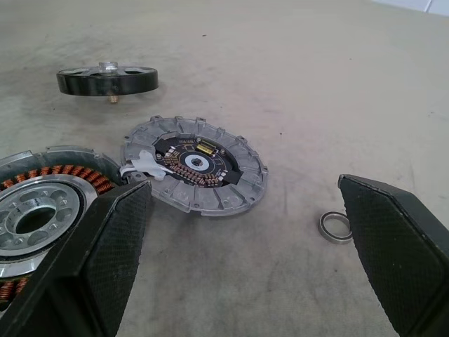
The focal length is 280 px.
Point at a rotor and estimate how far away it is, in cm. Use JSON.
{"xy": [108, 79], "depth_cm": 19.7}
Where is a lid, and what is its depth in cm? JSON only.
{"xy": [196, 173], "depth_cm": 15.3}
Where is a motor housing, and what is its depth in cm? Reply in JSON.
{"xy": [42, 211], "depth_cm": 13.4}
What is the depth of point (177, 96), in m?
0.247
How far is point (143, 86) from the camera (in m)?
0.214
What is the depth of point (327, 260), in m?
0.136
